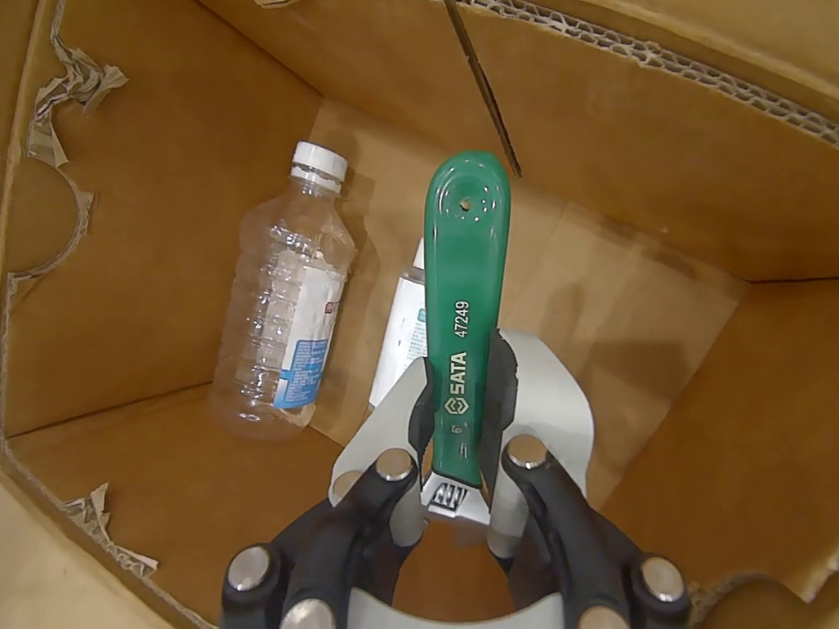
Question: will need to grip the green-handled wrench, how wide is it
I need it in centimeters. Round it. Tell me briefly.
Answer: Roughly 2 centimetres.

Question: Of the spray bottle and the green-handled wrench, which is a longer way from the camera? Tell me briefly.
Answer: The spray bottle.

